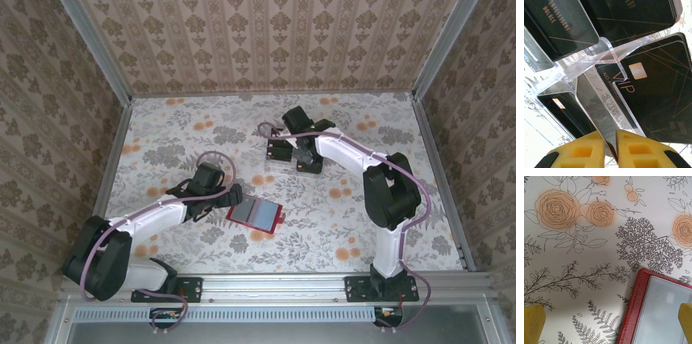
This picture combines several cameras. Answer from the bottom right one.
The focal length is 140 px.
The distance between the camera and the card holder at pixel <664, 309> comes out to 146 mm.
In this image, the depth of the spot at pixel <648, 292> is roughly 138 mm.
The z-distance from the camera to the spot at pixel <577, 294> is 128 mm.
The spot at pixel <552, 215> has a depth from the camera of 128 mm.
In this photo, of the spot at pixel <529, 280> and the spot at pixel <608, 211>, the more distant one is the spot at pixel <608, 211>.
The depth of the spot at pixel <594, 338> is 129 mm.
From the viewpoint of this photo, the spot at pixel <613, 262> is 138 mm away.
